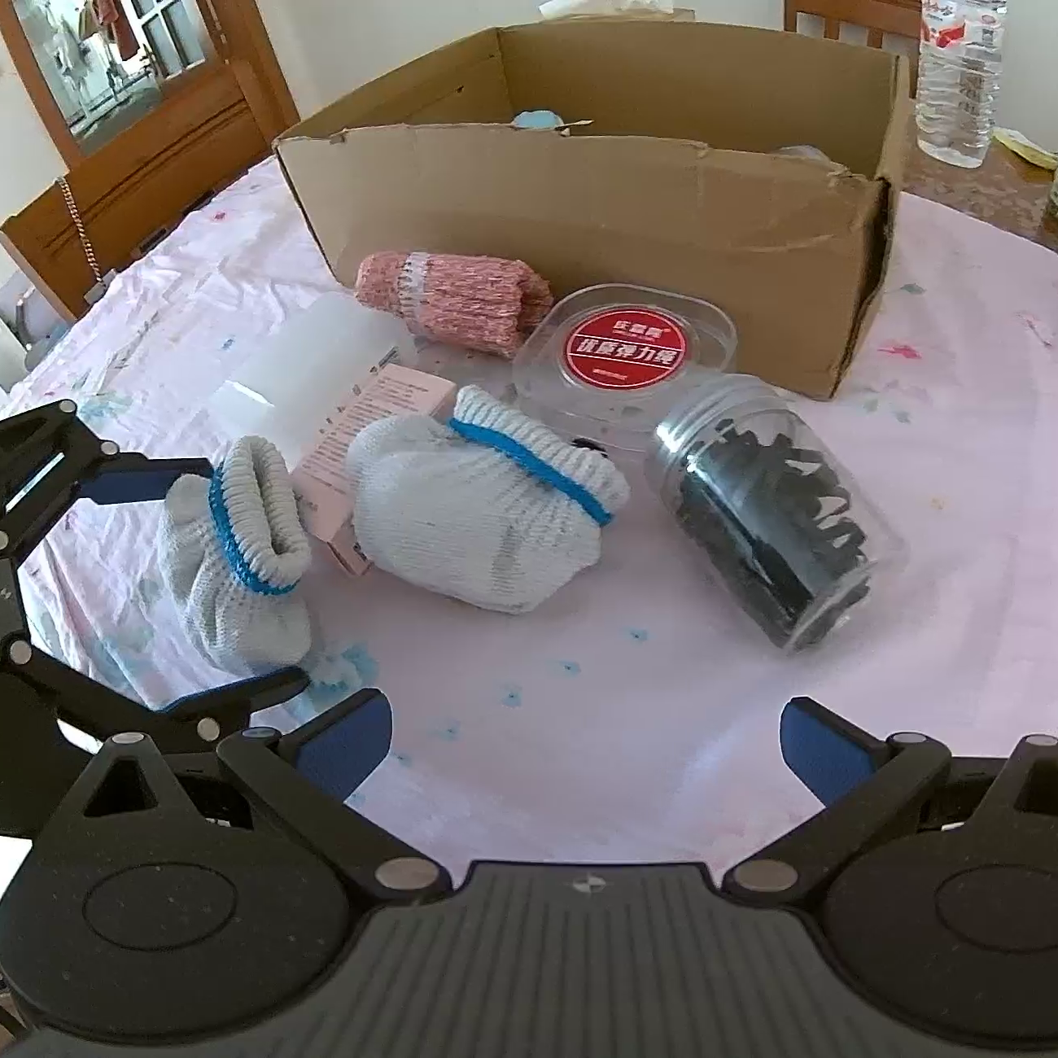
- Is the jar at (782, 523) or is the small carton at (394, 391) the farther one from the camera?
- The small carton
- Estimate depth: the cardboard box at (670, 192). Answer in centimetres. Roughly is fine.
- 18 centimetres
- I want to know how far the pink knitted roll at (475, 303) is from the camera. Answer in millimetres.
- 218 millimetres
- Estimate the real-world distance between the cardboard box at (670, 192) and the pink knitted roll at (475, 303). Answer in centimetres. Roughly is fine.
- 9 centimetres
